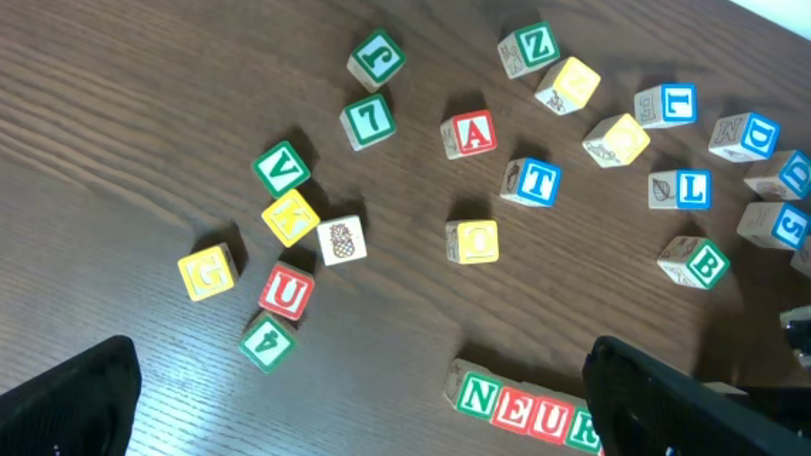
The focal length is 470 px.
Operator: Sideways, where's the yellow-faced cube at 290,215 compared to the fingertips?
1) right by 5 centimetres
2) left by 5 centimetres
Robot: 2)
Operator: tcp to the block at 746,133 along the approach axis, how far
1) 16 centimetres
2) 28 centimetres
Robot: 2)
Operator: Figure out the distance from the fingertips to the yellow cube at 207,265.
1) 15 centimetres
2) 24 centimetres
3) 9 centimetres
4) 5 centimetres
Robot: 2)
Operator: Gripper needs to go left or right to reach the block at 746,133?
1) right
2) left
Robot: 1)
Operator: How far does the arm still need to advance before the fingertips are even with the yellow-faced cube at 290,215?
1) 10 centimetres
2) 21 centimetres
3) 7 centimetres
4) 15 centimetres
Robot: 2)
